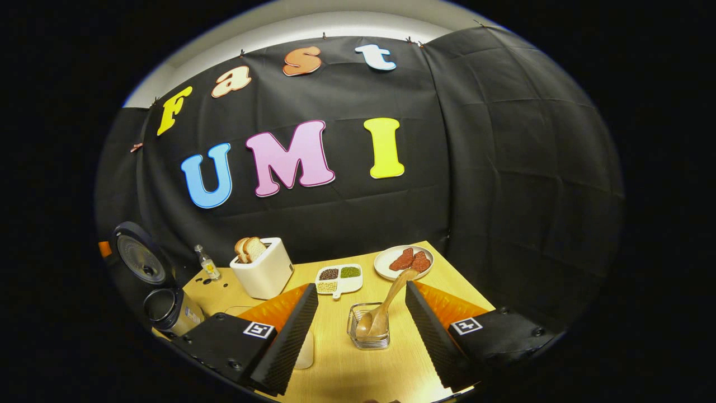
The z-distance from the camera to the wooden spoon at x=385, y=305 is 0.277 meters.
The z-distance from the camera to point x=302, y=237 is 0.759 meters.
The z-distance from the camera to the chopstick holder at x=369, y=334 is 0.237 meters.
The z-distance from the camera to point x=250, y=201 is 0.677 meters.
